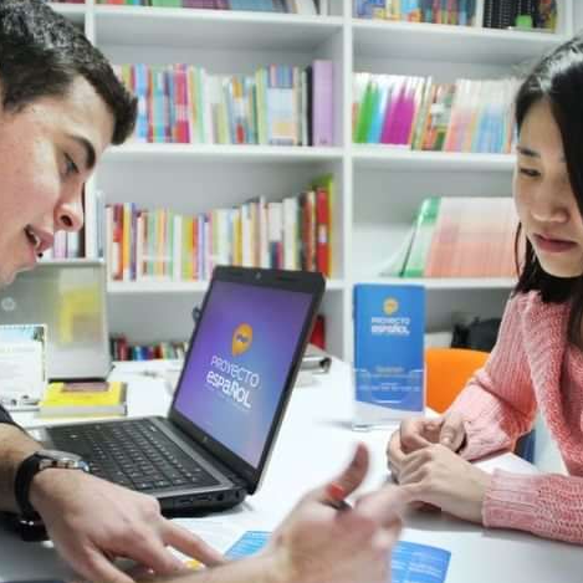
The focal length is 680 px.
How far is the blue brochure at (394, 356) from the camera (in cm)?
131.9
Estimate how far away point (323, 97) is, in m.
2.578
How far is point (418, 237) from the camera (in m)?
2.707
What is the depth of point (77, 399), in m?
1.505
